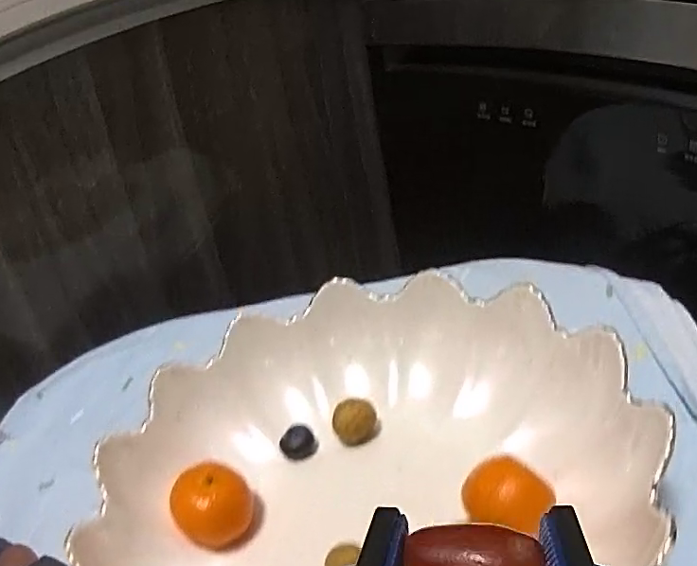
From the viewpoint of this photo, the spot at <81, 325> is 587 millimeters away.
The spot at <419, 456> lies at roughly 315 millimeters from the camera.
Going straight from the spot at <81, 325> to the spot at <269, 519> covers 387 millimeters.
Taking depth into account, the spot at <242, 500> and the spot at <70, 215> are 392 millimeters apart.
The scene depth at the spot at <40, 281> is 545 millimeters.
From the lens, the spot at <86, 12> is about 490 millimeters away.
The camera sees the spot at <242, 500> at a depth of 288 millimeters.
